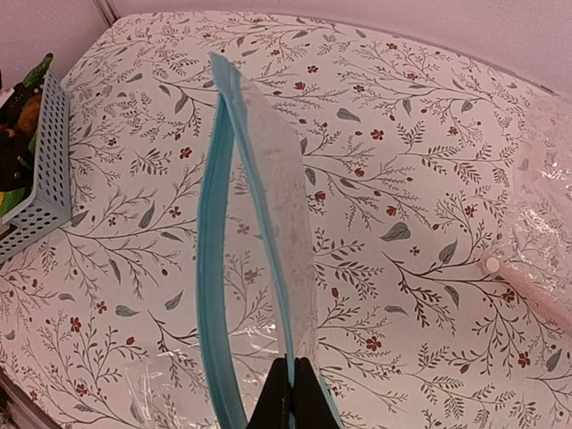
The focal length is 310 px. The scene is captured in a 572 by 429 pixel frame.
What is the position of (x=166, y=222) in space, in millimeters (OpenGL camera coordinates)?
(-134, -10, -323)

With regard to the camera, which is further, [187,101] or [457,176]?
[187,101]

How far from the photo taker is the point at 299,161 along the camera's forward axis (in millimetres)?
342

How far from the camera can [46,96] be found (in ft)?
1.10

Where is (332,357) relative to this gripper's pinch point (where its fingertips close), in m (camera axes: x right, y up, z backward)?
(0.040, -0.080, -0.165)

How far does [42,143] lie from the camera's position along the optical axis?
30.0 centimetres

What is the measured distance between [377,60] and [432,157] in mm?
182

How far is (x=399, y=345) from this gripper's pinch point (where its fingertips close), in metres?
0.21

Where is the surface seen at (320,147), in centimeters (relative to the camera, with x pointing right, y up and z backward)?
(3.9, 7.6, -34.7)

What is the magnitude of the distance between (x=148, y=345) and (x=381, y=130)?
0.36 metres

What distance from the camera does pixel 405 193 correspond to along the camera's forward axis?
1.041ft

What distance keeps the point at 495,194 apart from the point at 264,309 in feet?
0.98

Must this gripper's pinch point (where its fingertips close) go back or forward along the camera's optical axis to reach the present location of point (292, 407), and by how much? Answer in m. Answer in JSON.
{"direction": "back", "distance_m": 0.022}

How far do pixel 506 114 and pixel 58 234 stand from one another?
2.147 ft

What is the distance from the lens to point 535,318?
0.25 meters

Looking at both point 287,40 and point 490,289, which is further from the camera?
point 287,40

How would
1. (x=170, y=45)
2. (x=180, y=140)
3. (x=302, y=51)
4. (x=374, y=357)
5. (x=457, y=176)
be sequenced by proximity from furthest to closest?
(x=170, y=45) → (x=302, y=51) → (x=180, y=140) → (x=457, y=176) → (x=374, y=357)

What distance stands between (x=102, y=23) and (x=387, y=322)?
849 millimetres

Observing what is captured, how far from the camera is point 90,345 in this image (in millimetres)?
270

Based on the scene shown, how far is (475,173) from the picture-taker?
322 mm

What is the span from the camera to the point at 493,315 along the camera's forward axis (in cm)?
25.7

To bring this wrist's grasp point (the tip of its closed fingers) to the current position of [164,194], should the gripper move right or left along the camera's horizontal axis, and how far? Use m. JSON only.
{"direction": "left", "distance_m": 0.144}

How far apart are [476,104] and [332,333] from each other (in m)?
0.37

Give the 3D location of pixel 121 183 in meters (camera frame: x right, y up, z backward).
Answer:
(-0.212, 0.038, -0.349)

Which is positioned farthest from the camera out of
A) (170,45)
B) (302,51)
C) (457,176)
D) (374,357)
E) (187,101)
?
(170,45)

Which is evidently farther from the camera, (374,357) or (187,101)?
(187,101)

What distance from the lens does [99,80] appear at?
44.3 cm
